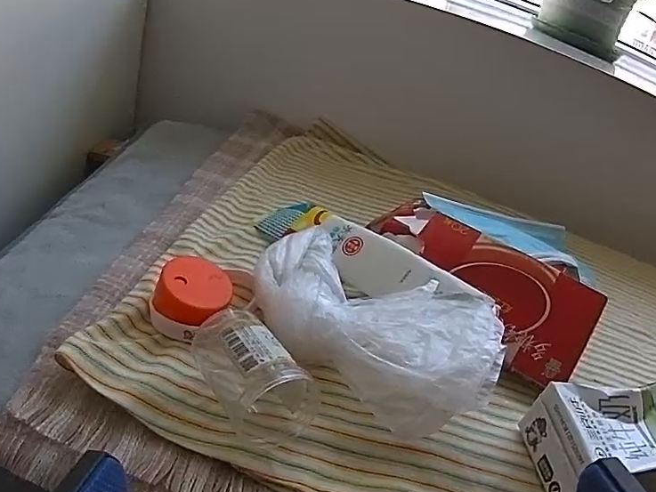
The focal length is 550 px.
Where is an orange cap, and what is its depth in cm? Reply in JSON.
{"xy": [192, 290], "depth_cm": 30.4}
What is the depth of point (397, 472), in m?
0.27
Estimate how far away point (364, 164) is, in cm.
56.8
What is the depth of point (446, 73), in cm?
52.4
